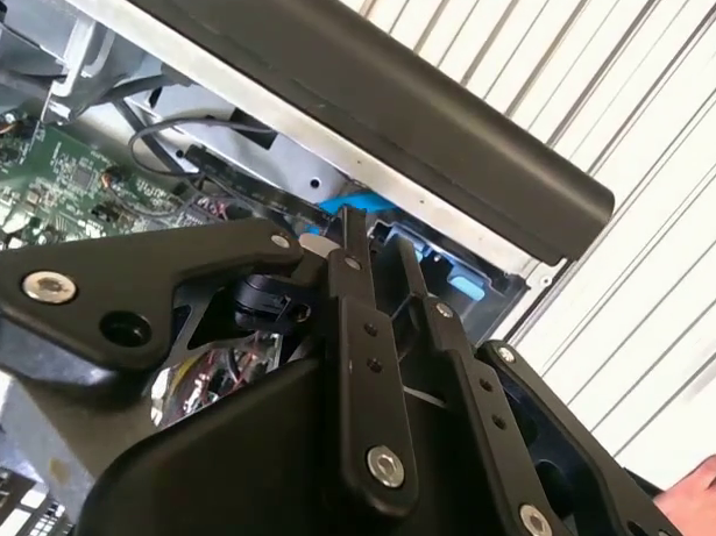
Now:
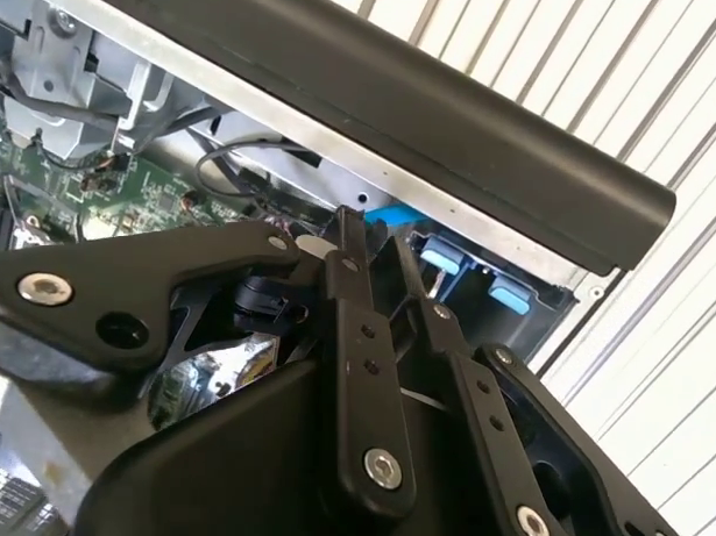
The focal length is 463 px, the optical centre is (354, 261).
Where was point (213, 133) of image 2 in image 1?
[152, 105]
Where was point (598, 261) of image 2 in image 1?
[549, 251]
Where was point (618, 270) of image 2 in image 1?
[565, 260]
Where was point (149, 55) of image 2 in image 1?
[97, 13]
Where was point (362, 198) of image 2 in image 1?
[314, 183]
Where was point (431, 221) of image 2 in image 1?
[396, 210]
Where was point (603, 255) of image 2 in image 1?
[553, 246]
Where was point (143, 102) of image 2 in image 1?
[83, 67]
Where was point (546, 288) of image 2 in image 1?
[496, 275]
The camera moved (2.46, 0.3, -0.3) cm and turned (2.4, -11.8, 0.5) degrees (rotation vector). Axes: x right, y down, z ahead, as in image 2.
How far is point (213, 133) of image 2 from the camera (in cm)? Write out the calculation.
In image 1: (152, 105)
Lens distortion: small
Corrected for the turn = (152, 105) rotated by (-2.4, 11.8, -0.5) degrees = (258, 137)
Shift in x = 258 - 213 = 45 px
Pixels from centre = 258 - 354 = -96 px
Depth = (focal length * move right - pixels from centre * move ahead) / shift = (463 * 2.46 - (-96) * (-0.3)) / 45 = (1138.98 - 28.8) / 45 = 1110.18 / 45 = 24.7 cm
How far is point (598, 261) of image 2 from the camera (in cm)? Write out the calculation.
In image 1: (549, 251)
Lens distortion: small
Corrected for the turn = (549, 251) rotated by (-2.4, 11.8, -0.5) degrees = (674, 268)
Shift in x = 674 - 598 = 76 px
Pixels from centre = 674 - 354 = 320 px
Depth = (focal length * move right - pixels from centre * move ahead) / shift = (463 * 2.46 - 320 * (-0.3)) / 76 = (1138.98 - (-96)) / 76 = 1234.98 / 76 = 16.2 cm
